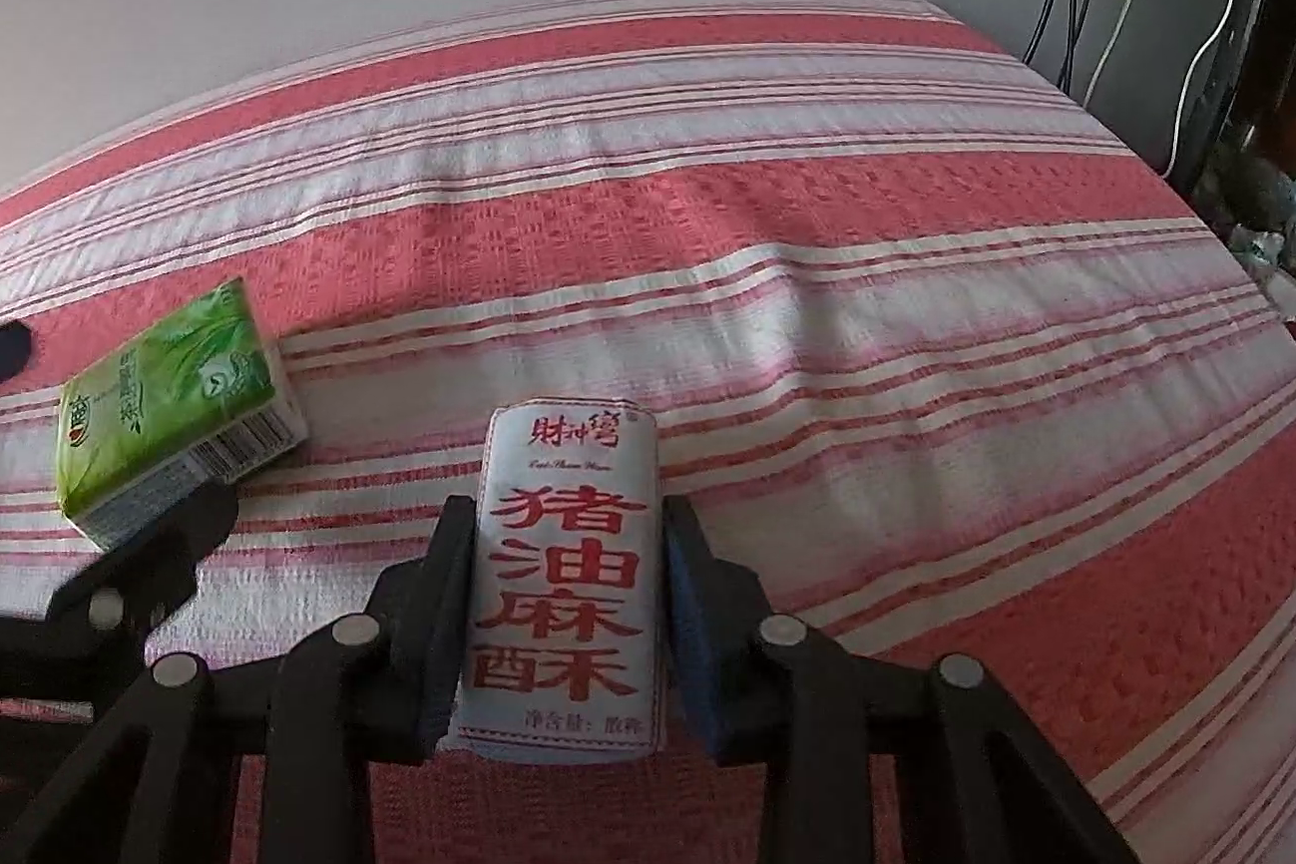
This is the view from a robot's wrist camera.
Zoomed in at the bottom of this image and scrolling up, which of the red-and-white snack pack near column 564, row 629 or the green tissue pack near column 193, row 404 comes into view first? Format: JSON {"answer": "the red-and-white snack pack"}
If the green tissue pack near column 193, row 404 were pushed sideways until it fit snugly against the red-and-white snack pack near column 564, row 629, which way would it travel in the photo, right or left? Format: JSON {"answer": "right"}
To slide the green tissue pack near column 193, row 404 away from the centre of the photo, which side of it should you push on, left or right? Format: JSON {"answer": "right"}
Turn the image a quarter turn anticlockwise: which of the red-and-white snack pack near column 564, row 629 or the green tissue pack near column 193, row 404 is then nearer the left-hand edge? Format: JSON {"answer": "the green tissue pack"}
